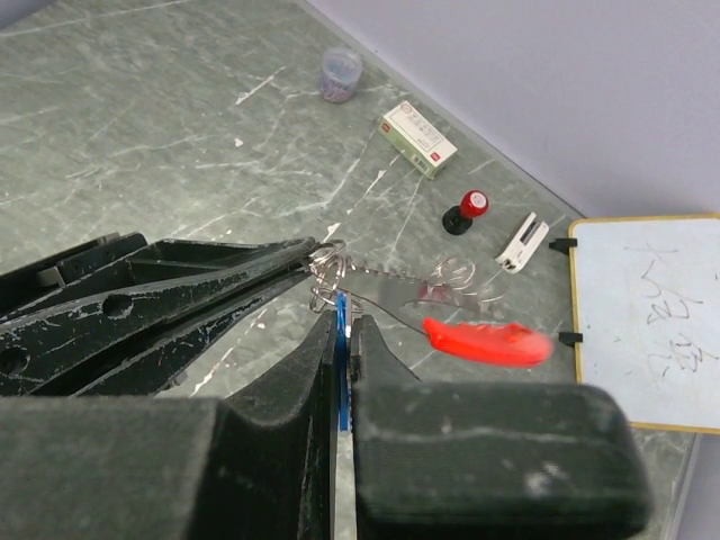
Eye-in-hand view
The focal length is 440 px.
depth to the red-and-black knob: 59.7 cm
white box position in the image: column 416, row 136
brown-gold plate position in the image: not in this picture
